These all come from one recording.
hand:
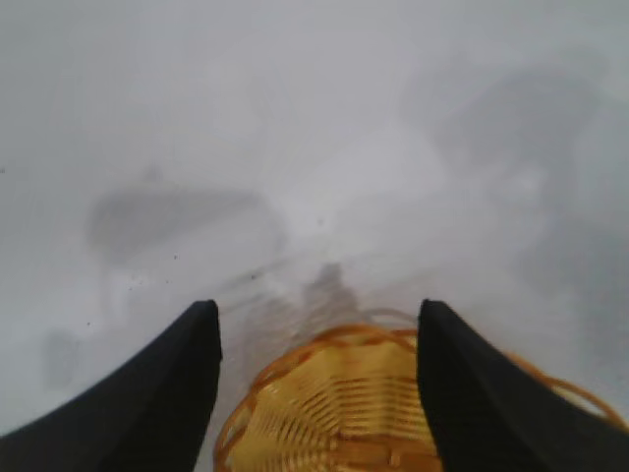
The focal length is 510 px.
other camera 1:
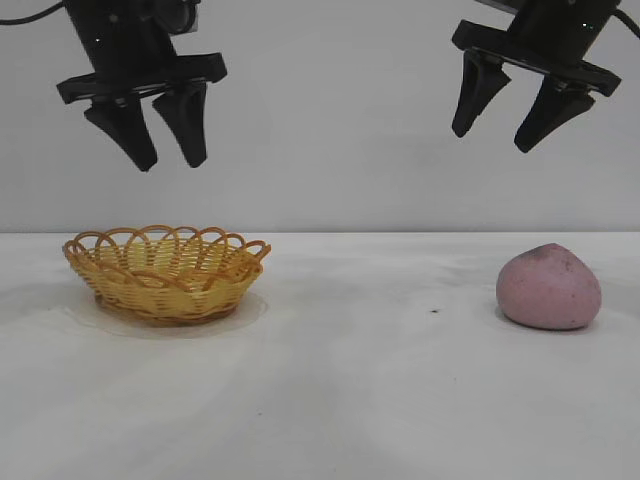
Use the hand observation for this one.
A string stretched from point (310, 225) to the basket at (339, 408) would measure nine centimetres.
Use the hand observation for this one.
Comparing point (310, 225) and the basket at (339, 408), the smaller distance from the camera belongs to the basket at (339, 408).
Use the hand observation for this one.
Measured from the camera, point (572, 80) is twenty-seven centimetres away.
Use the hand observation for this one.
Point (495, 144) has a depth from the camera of twenty-six centimetres.
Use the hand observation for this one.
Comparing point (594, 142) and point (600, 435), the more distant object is point (594, 142).
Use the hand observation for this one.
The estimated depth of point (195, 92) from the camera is twenty-five centimetres.
